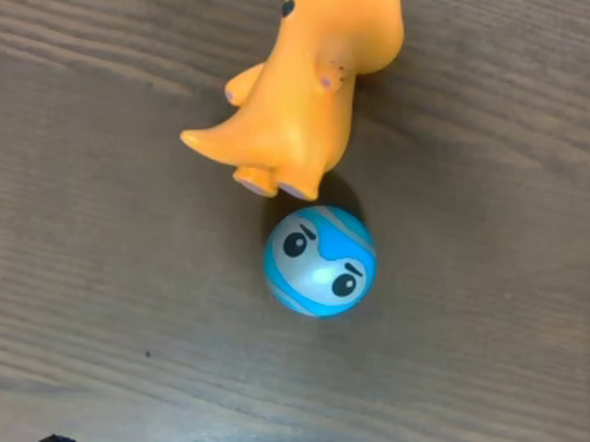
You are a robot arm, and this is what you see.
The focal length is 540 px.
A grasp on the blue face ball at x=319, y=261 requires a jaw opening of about 0.055 meters.
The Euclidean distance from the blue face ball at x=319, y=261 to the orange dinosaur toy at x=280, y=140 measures 0.064 meters.
